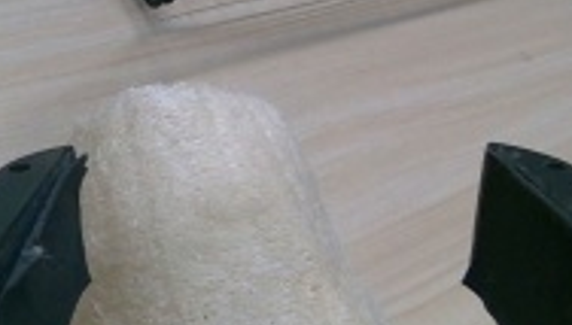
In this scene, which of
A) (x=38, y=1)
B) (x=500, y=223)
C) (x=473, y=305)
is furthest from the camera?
(x=473, y=305)

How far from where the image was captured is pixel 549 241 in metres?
0.09

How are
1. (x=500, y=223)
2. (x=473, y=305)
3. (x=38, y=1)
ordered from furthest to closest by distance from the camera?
(x=473, y=305) > (x=38, y=1) > (x=500, y=223)

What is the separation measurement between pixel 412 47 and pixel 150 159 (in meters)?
0.17

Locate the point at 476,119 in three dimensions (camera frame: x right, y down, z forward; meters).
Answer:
(0.076, -0.017, 0.278)

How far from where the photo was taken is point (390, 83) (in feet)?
0.87

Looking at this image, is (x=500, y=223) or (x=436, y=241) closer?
(x=500, y=223)

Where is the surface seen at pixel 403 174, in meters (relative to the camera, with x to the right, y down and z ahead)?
(0.041, 0.004, 0.244)

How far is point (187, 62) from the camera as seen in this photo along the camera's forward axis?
0.22 m

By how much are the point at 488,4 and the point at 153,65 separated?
7.19 inches

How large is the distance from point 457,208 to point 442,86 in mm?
57

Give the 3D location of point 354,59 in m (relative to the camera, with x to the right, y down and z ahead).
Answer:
(0.026, -0.041, 0.263)

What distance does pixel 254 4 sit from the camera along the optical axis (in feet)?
0.83

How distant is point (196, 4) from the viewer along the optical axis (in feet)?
0.78

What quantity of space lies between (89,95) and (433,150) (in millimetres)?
130

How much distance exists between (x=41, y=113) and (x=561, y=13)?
27.6 cm

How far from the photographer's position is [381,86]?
0.26m

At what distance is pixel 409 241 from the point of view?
0.23 meters

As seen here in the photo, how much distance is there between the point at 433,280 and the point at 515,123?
0.317ft

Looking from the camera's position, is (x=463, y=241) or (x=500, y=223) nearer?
(x=500, y=223)

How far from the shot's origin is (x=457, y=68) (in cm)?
29.0

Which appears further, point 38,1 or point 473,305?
point 473,305

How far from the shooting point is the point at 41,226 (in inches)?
3.11
